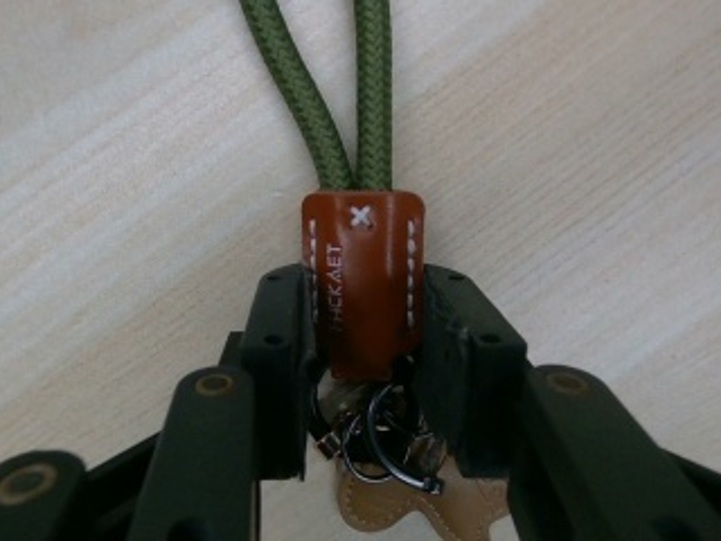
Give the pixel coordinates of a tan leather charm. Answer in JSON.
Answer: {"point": [408, 508]}
